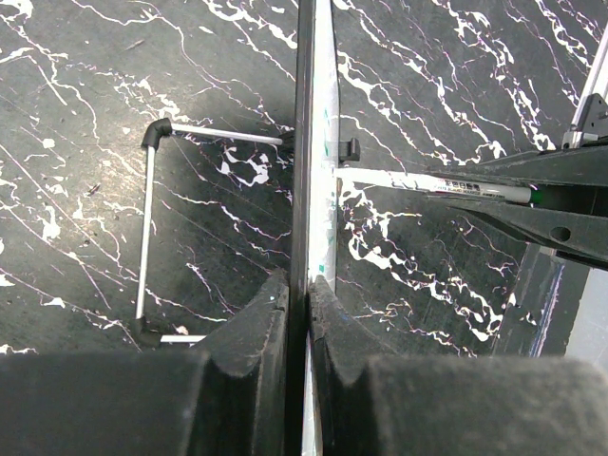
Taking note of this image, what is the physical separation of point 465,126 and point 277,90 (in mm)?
220

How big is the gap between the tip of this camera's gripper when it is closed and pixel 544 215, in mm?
151

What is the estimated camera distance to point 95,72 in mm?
280

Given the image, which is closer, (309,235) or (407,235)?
(309,235)

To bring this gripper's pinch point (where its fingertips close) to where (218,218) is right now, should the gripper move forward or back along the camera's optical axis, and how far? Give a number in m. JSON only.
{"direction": "forward", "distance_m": 0.163}

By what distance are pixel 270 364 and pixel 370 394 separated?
1.41 inches

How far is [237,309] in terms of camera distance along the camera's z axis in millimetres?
315

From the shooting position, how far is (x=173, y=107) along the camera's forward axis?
0.992 ft

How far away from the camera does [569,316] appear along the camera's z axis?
20.01 inches

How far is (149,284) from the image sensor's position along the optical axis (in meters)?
0.288

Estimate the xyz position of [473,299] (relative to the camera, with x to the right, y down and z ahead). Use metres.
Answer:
(0.180, 0.076, 0.433)

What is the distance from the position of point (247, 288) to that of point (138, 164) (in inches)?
4.76

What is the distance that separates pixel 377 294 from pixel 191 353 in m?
0.355

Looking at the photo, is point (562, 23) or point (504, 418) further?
point (562, 23)

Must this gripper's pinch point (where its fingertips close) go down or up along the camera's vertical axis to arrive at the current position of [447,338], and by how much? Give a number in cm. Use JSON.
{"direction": "down", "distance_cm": 9.3}

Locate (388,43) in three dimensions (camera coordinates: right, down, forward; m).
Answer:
(0.082, -0.180, 0.399)

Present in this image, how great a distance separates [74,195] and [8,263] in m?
0.057

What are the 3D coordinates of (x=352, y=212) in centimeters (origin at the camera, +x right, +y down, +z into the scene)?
(4.4, -1.4, 36.9)

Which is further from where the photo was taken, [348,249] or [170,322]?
[348,249]

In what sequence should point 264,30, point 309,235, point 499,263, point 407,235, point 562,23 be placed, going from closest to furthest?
point 309,235 < point 264,30 < point 407,235 < point 499,263 < point 562,23

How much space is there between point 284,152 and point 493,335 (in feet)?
0.998

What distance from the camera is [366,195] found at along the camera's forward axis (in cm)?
37.7

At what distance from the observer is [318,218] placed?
148mm

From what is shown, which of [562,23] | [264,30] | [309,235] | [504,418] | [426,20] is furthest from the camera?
[562,23]

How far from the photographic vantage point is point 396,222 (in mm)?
391

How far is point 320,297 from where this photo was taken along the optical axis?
11.1 cm

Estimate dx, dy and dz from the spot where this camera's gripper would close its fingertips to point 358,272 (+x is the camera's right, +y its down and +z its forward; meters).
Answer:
(0.051, 0.020, 0.219)
